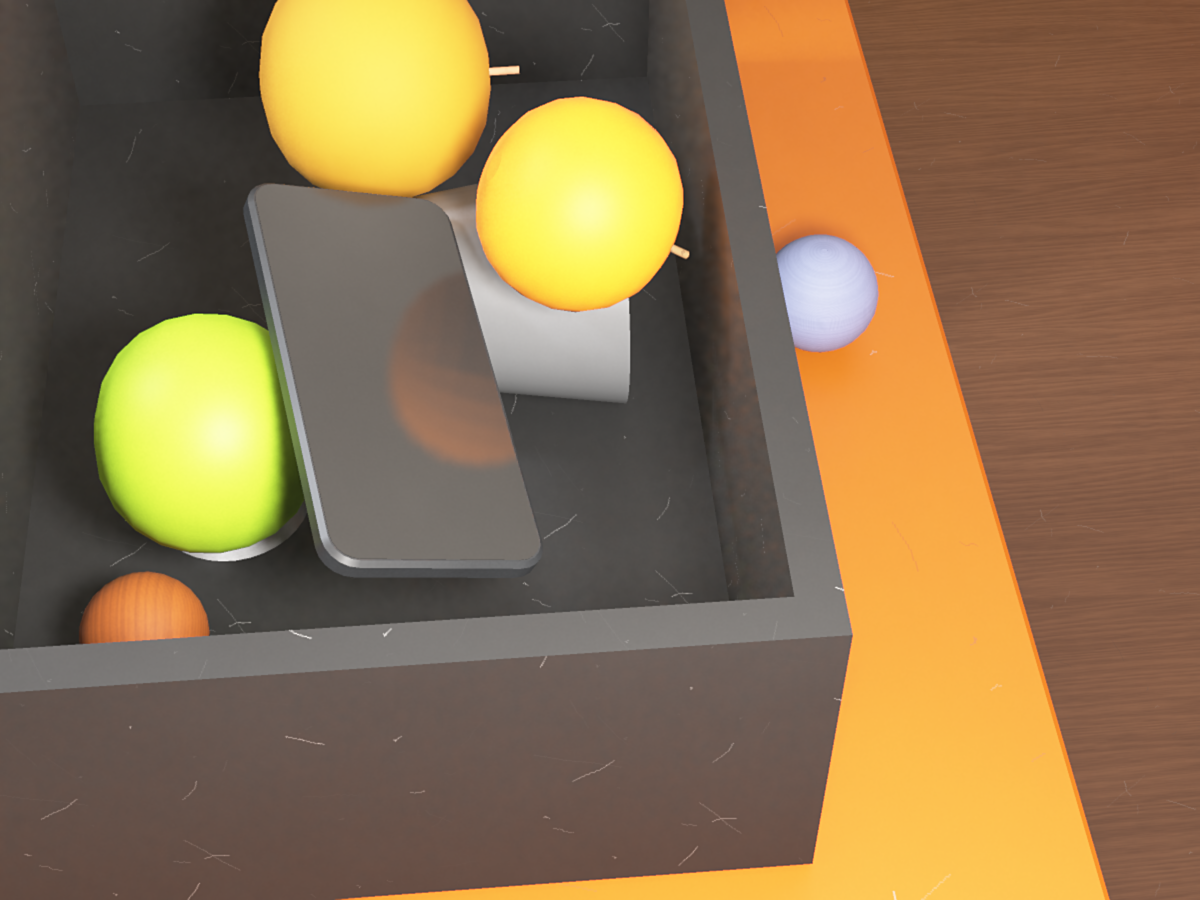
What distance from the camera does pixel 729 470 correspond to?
0.64 m

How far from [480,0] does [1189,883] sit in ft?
3.14

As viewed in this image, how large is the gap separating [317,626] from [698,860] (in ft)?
0.49

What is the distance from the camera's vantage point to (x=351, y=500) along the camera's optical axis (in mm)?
576

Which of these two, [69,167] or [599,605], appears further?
[69,167]

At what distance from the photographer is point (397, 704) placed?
20.54 inches

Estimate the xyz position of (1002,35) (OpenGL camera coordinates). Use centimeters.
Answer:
(42.0, 43.2, -210.1)

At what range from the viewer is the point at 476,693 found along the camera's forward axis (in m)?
0.52

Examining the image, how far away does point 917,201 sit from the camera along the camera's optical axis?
1.94 metres

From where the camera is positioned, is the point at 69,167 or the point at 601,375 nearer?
the point at 601,375

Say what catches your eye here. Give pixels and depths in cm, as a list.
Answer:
- ball (826, 291): 71.3 cm

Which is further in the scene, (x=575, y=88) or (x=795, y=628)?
(x=575, y=88)

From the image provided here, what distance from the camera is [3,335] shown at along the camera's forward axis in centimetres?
66.6

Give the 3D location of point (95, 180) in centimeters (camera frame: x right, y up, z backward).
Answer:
(-20.0, 10.7, -79.7)

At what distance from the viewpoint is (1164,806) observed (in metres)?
1.51

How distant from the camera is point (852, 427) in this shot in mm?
722

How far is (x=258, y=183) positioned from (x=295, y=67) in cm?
15.0

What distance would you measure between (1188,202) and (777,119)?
1.22m
